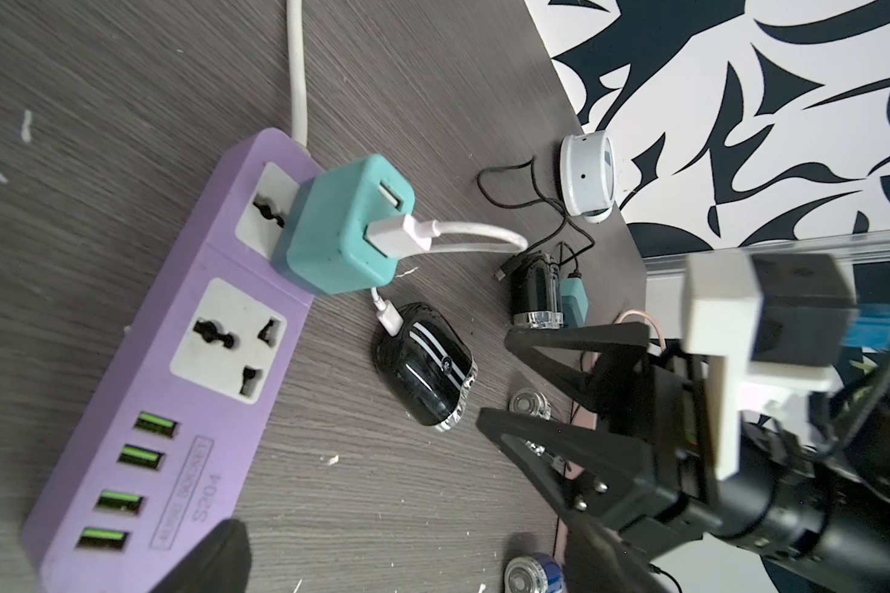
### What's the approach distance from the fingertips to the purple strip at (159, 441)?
3.3cm.

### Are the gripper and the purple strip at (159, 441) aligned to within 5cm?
No.

